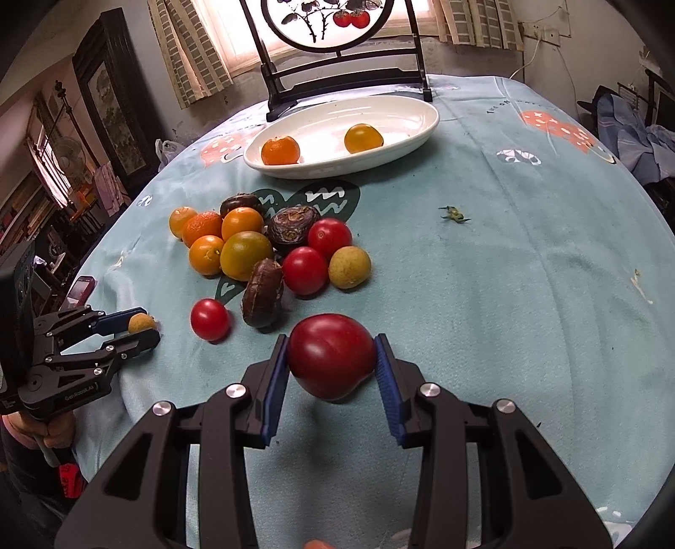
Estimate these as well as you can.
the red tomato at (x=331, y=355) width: 37 millimetres
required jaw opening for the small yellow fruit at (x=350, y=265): 26 millimetres
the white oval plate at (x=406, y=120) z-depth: 305 millimetres
